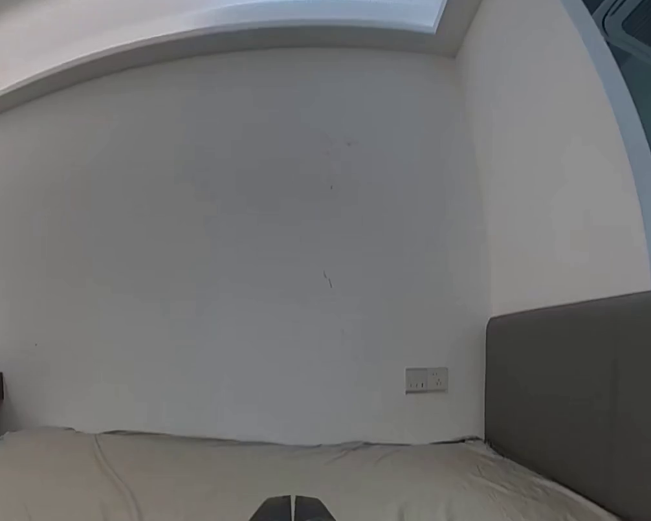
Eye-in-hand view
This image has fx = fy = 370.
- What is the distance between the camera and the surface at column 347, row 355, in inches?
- 54.5 inches.
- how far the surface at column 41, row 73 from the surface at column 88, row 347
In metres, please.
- 1.621 metres.
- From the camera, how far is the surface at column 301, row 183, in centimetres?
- 154.3 centimetres.
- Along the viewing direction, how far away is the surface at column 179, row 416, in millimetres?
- 1308 millimetres.
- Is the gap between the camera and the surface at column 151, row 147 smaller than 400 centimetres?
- Yes.
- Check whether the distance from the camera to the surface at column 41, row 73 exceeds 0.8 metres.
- Yes.
